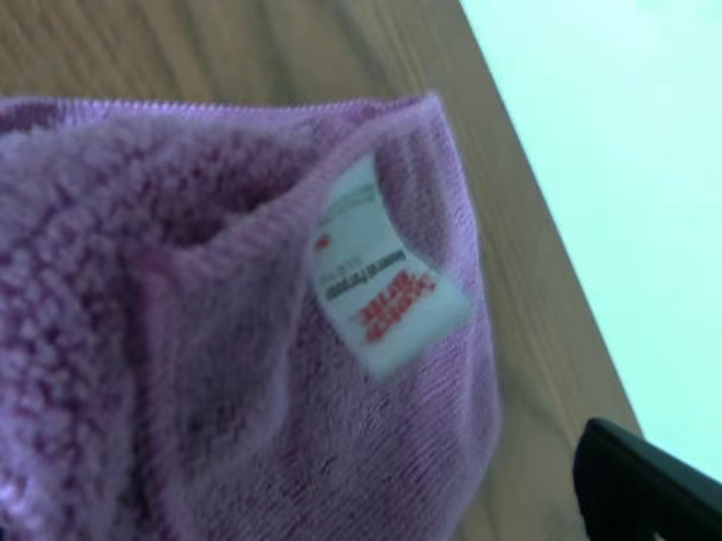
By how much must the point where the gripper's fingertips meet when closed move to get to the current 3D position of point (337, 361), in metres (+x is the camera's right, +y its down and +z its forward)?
(-0.005, -0.005, 0.061)

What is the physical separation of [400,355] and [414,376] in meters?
0.012

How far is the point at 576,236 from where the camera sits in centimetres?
26.5

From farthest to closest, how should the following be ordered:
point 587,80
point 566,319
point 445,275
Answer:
point 566,319
point 587,80
point 445,275

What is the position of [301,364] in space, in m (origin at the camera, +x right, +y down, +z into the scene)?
(-0.018, 0.028, 0.147)

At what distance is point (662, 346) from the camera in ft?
0.873

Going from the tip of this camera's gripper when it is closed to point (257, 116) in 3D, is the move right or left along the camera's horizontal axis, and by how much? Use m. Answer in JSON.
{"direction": "left", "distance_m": 0.029}

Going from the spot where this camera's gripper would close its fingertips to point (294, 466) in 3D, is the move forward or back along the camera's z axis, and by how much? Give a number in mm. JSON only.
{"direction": "forward", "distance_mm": 46}

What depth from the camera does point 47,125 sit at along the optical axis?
0.113m

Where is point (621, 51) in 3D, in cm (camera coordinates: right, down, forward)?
(11.2, -9.4, 21.1)

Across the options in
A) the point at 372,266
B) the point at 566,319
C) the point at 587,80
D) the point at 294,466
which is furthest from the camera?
the point at 566,319

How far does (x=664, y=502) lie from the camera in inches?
2.78

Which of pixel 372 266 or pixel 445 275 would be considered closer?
pixel 372 266

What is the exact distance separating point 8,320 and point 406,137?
146 millimetres

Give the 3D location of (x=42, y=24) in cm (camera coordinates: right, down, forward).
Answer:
(-7.9, -6.1, 11.8)

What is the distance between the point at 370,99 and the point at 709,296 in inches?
7.60

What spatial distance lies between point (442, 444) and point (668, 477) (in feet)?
0.377

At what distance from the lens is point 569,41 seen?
0.723ft

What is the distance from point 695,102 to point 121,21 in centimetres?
21.9

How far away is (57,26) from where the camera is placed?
0.121 m

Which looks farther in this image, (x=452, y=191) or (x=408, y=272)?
(x=452, y=191)

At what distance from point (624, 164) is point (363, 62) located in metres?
0.137

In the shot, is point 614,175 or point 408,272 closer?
point 408,272

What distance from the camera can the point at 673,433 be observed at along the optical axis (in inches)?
11.34

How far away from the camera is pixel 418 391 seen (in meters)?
0.175

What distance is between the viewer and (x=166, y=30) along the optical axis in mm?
138

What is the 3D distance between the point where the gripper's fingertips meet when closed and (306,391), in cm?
5.4
